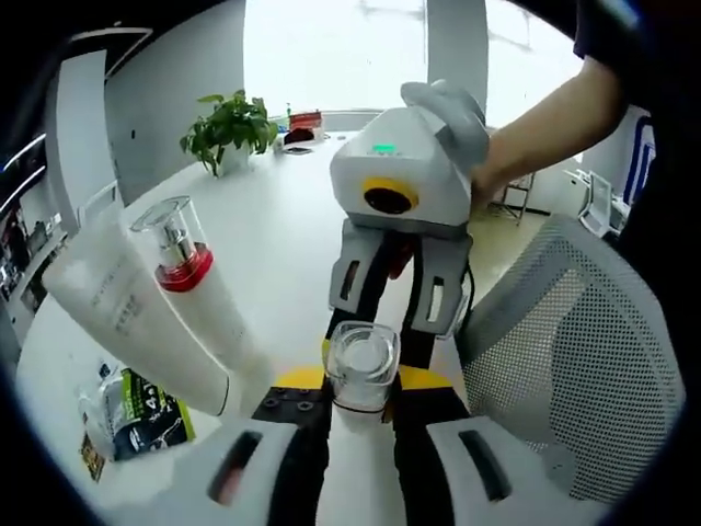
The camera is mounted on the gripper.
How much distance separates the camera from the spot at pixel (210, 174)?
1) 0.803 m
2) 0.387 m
1

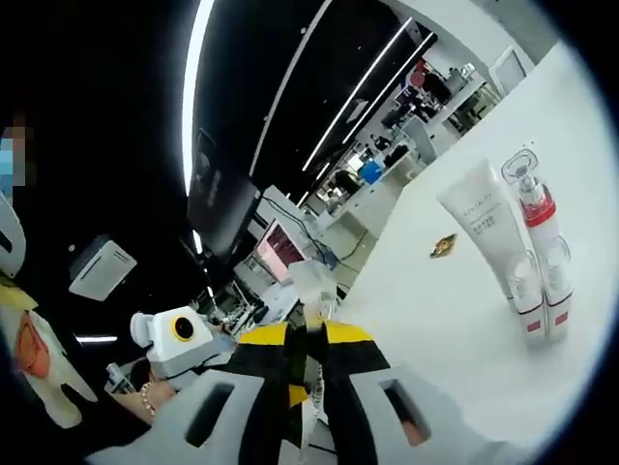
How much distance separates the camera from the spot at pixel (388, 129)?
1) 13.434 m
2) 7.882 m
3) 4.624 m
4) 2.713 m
3

